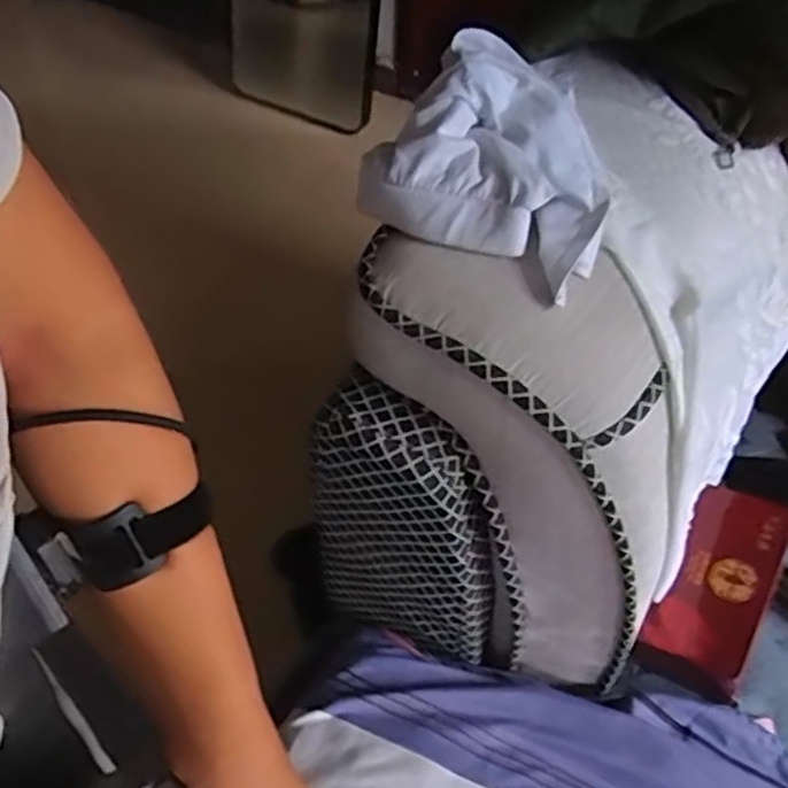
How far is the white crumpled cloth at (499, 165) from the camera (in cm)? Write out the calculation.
Edge pixels: (367, 153), (593, 266)
Actual size ≈ 19.7 cm
Size in pixels = √((593 − 367)² + (266 − 153)²) = 253 px
Focal length ≈ 790 px
Distance from the camera = focal length × actual size / size in pixels = 790 × 19.7 / 253 = 61.5 cm
